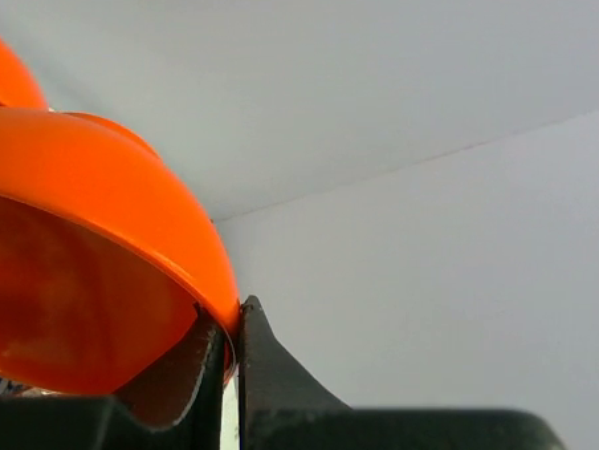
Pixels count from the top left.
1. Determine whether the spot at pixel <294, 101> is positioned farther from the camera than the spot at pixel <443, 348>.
Nope
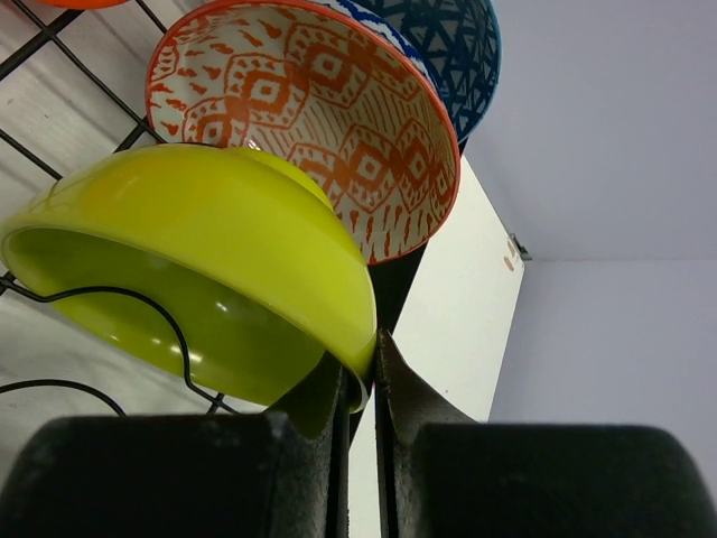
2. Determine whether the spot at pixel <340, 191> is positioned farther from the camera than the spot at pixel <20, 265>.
Yep
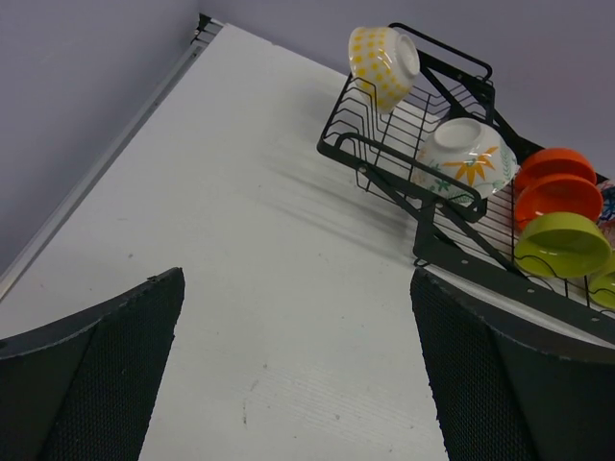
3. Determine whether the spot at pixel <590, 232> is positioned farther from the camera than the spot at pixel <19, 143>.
Yep
